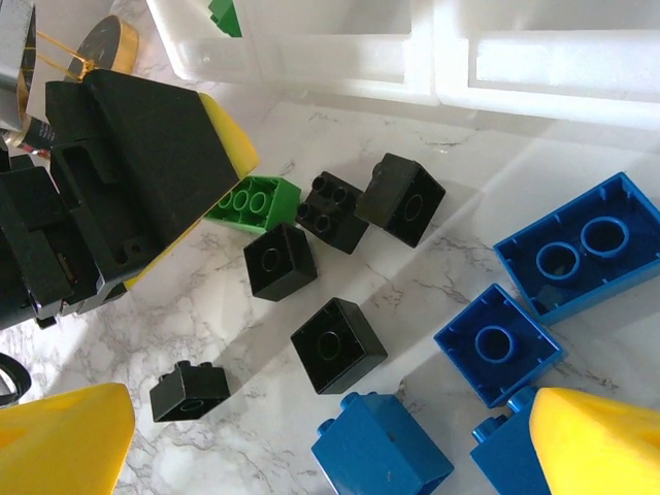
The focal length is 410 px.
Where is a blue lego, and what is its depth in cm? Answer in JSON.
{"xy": [594, 248], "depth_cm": 13.8}
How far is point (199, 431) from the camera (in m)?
0.248
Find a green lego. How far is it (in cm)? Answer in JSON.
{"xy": [260, 203], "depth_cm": 24.6}
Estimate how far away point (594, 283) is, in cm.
13.4
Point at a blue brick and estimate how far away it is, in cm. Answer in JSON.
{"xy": [500, 350], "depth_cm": 14.8}
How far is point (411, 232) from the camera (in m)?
0.190
